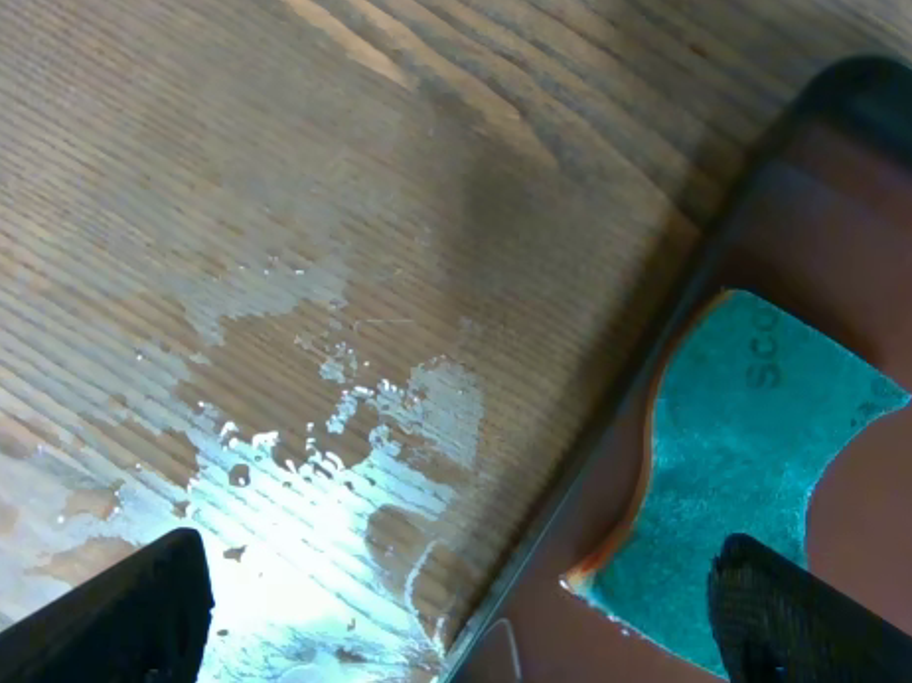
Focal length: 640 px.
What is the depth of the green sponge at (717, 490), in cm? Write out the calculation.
Physical size ~ 11.3 cm
Opposite edges: (632, 626), (818, 333)
Apparent size = sqrt((818 - 632)**2 + (626 - 333)**2) = 347 px
Depth = focal length * physical size / apparent size = 640 * 11.3 / 347 = 20.8 cm
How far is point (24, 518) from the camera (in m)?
0.238
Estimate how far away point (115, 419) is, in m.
0.237
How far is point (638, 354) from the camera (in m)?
0.238
